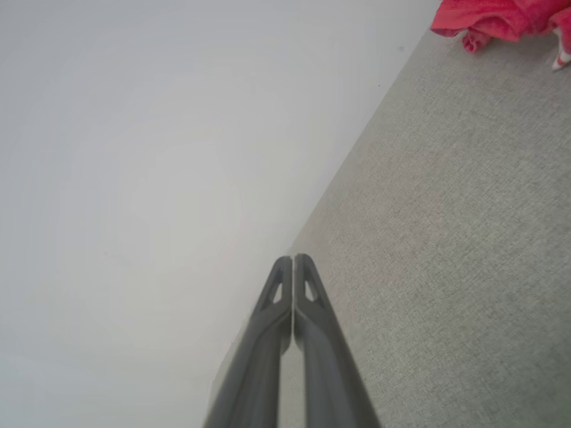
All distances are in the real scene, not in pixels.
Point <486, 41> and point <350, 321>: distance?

The Euclidean distance from point <486, 41> to point <350, 321> measures 24.5 centimeters.

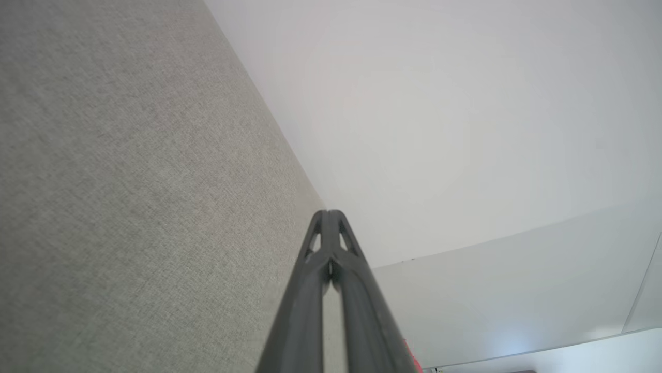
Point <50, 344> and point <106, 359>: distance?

The Euclidean distance from point <50, 344> to point <106, 359> measures 2.8 centimeters.

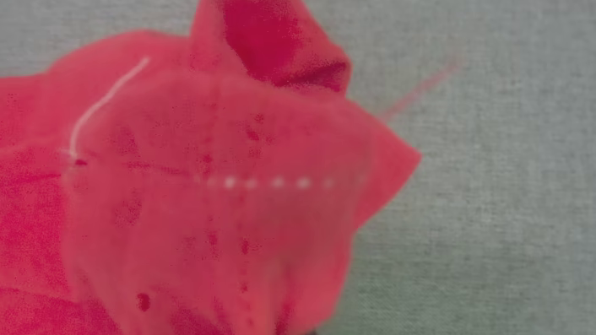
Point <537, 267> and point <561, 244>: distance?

The Euclidean distance from point <537, 267> to point <561, 244> measures 1.1 centimeters.

